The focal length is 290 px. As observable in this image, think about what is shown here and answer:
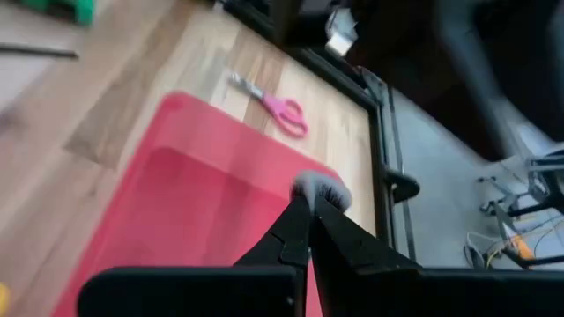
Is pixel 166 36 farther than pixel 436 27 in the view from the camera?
Yes

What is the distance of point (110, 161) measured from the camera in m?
0.234

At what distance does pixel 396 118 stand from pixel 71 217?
2.958m

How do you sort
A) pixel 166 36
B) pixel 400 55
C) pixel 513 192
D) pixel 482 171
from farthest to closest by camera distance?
pixel 482 171 → pixel 513 192 → pixel 166 36 → pixel 400 55

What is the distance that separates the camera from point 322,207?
0.093 m

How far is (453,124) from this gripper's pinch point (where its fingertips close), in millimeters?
70

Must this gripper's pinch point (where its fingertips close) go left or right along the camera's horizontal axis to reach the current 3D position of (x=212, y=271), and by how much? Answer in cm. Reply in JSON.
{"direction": "left", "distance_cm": 1.9}

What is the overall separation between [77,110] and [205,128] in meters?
0.106

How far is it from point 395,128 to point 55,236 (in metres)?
2.876

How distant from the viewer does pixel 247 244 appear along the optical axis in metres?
0.273

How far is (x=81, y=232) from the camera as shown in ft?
0.662

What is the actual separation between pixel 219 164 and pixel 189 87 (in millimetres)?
97

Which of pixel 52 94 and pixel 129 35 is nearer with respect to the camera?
pixel 52 94

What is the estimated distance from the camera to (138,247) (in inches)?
8.61

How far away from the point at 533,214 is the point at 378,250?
3.571 meters

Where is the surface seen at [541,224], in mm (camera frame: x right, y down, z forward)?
(2413, 600, 2642)

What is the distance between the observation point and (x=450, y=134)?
0.396ft

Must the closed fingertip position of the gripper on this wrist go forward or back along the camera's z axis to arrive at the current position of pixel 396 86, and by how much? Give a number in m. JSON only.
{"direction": "forward", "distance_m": 0.024}

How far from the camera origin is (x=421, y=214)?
2.303 m

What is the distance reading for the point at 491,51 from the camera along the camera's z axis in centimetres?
14.9

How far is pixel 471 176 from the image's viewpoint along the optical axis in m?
3.202

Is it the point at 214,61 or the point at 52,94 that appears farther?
the point at 214,61

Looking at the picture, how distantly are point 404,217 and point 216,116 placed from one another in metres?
2.182

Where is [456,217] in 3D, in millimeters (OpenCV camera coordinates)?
(1577, 521, 2581)

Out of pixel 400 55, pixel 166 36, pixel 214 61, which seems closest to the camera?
pixel 400 55

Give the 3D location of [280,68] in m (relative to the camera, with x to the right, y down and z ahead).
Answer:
(-0.003, -0.139, 0.435)

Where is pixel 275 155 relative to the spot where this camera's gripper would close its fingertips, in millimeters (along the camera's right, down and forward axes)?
(-17, -23, 164)
